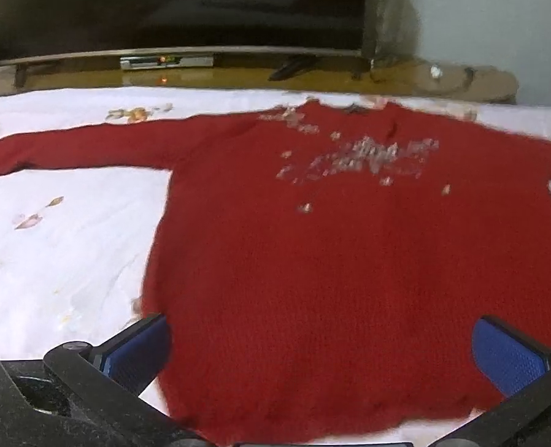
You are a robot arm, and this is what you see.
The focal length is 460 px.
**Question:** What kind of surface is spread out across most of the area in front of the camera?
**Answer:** It is a white cloth with a scattered floral print.

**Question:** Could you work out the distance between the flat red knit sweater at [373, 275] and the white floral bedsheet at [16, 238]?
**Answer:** The vector from the flat red knit sweater at [373, 275] to the white floral bedsheet at [16, 238] has a length of 35.4 cm.

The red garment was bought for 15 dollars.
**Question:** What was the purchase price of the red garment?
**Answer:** 15 dollars

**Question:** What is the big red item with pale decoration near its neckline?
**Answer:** It is a red knitted sweater laid out flat.

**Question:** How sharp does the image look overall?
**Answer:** The image is rather soft and slightly blurry, with little fine detail.

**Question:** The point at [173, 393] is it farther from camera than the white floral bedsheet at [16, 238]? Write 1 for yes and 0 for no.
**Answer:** 0

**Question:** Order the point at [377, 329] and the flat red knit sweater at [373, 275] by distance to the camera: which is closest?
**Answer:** Comparing the point at [377, 329] with the flat red knit sweater at [373, 275], the nearer to the camera is the point at [377, 329].

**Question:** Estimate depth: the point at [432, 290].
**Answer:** In this image, the depth of the point at [432, 290] is roughly 35.7 cm.

